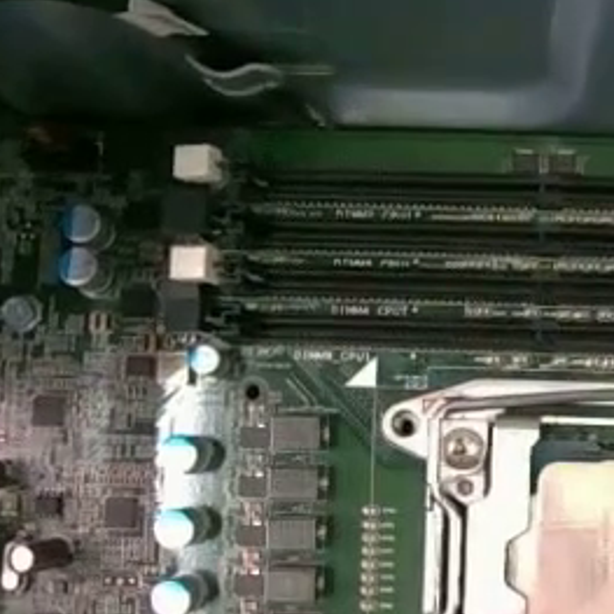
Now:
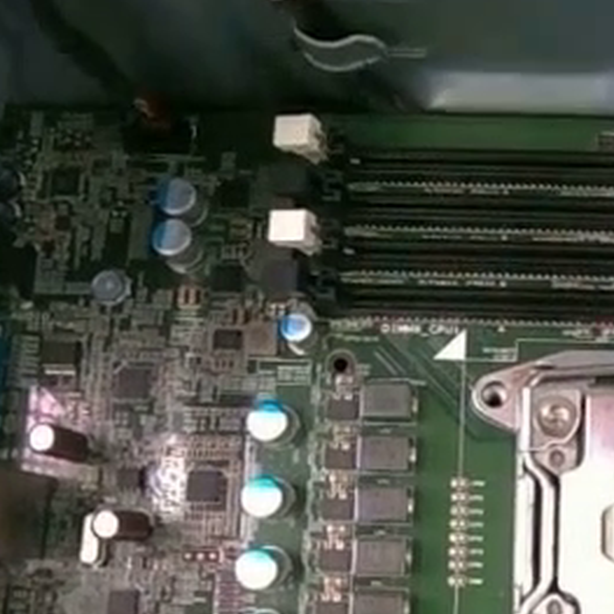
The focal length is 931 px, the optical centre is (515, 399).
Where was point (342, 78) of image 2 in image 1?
[244, 100]
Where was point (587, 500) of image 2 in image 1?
[492, 531]
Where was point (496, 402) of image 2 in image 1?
[406, 431]
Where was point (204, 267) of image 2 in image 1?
[114, 291]
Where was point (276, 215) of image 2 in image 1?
[177, 251]
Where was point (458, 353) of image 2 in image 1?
[370, 380]
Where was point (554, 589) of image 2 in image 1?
out of view
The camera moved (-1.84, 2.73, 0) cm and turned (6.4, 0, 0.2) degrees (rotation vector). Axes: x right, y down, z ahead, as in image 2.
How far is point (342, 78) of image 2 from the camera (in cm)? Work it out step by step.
Match in image 1: (244, 100)
Lens distortion: small
Without the rotation = (244, 100) rotated by (-6.4, 0, -0.2) degrees = (251, 212)
Shift in y = 212 - 78 = 134 px
Pixels from centre = 212 - 399 = -187 px
Depth = (focal length * move down - pixels from centre * move ahead) / shift = (931 * 2.73 - (-187) * 0) / 134 = (2541.63 - 0) / 134 = 2541.63 / 134 = 19.0 cm
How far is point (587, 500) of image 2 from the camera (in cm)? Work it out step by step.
Match in image 1: (492, 531)
Lens distortion: small
Without the rotation = (492, 531) rotated by (-6.4, 0, -0.2) degrees = (492, 639)
Shift in y = 639 - 500 = 139 px
Pixels from centre = 639 - 399 = 240 px
Depth = (focal length * move down - pixels from centre * move ahead) / shift = (931 * 2.73 - 240 * 0) / 139 = (2541.63 - 0) / 139 = 2541.63 / 139 = 18.3 cm
